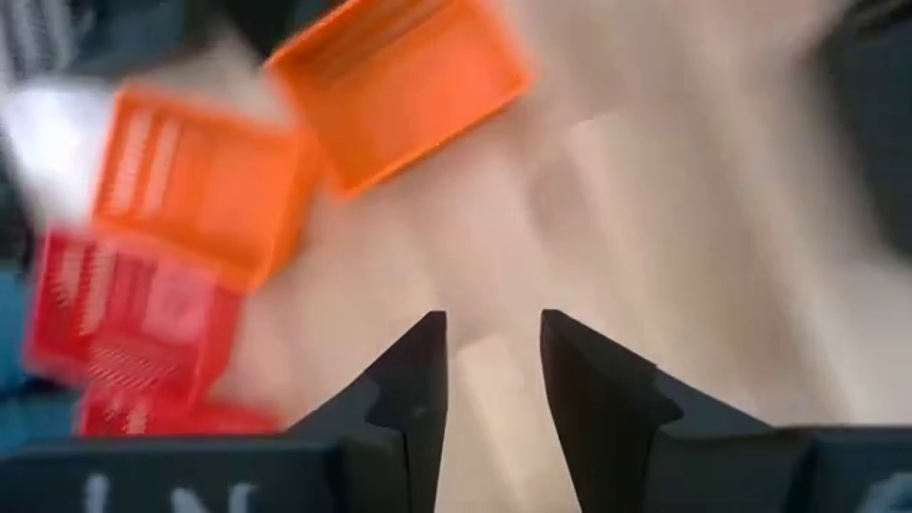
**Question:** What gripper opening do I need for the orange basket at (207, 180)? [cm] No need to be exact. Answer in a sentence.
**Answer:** To grasp the orange basket at (207, 180), the gripper must open about 12 centimeters.

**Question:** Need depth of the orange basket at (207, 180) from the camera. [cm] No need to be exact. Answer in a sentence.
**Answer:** The camera is separated from the orange basket at (207, 180) by 39 centimeters.

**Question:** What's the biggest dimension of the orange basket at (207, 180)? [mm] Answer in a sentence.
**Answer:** The true length of the orange basket at (207, 180), not its pixel size, is 167 millimeters.

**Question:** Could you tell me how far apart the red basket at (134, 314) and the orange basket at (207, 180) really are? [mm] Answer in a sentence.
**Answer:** Taking depth into account, the red basket at (134, 314) and the orange basket at (207, 180) are 144 millimeters apart.

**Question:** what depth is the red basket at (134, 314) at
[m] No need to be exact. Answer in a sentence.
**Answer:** The distance from the camera to the red basket at (134, 314) is 0.41 meters.

